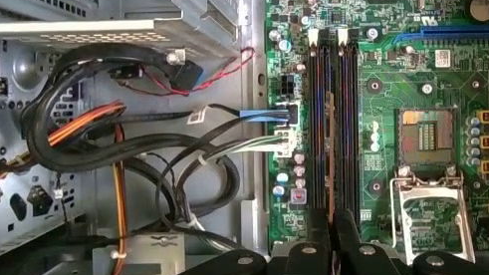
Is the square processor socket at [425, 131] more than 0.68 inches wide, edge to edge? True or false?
True
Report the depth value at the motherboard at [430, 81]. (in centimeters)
About 29.3 centimeters
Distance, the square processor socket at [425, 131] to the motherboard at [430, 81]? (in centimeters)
About 3.7 centimeters
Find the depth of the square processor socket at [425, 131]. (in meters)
About 0.293 meters
